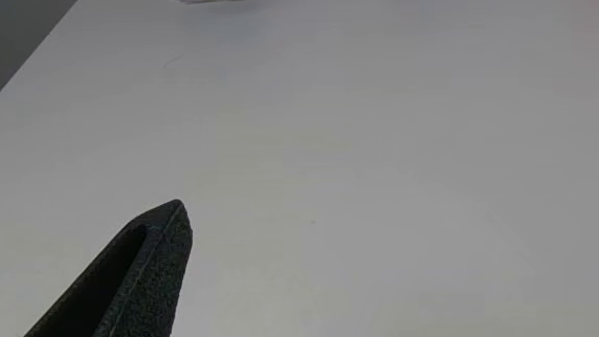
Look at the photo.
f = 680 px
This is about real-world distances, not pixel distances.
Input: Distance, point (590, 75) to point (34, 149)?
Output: A string stretched from point (590, 75) to point (34, 149) would measure 13.1in.
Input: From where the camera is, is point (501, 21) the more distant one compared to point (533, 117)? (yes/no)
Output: yes
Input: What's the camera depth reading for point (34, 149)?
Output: Relative to the camera, point (34, 149) sits at a depth of 17.1in.
